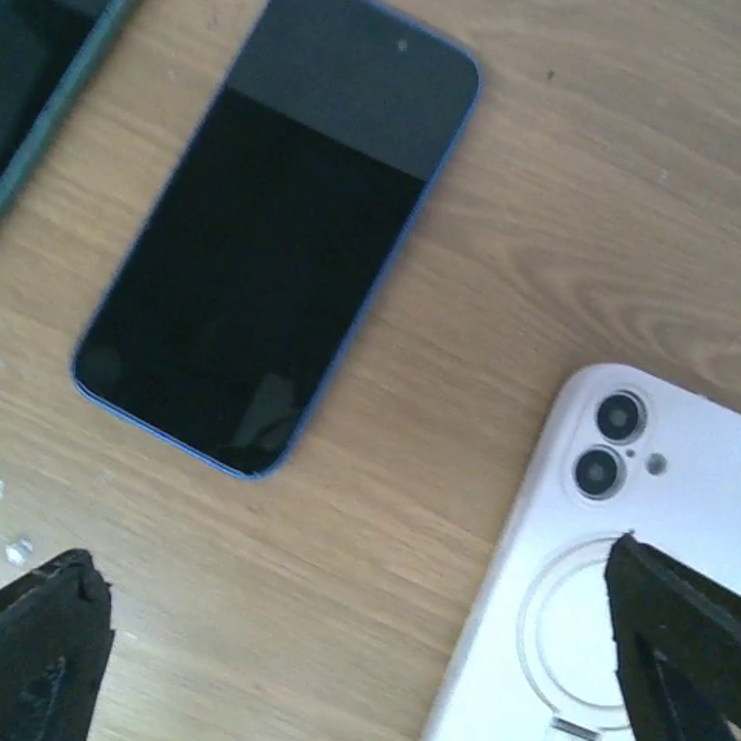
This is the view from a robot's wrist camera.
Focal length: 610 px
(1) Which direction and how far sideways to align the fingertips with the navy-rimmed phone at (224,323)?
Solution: Left: 4.0 centimeters
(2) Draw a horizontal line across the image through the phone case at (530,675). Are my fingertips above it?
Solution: Yes
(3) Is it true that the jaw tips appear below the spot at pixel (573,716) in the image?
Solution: No
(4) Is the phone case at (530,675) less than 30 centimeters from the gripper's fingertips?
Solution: Yes
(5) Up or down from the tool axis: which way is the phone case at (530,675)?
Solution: Down
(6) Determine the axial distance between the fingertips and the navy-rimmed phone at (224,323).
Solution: 9.7 centimeters
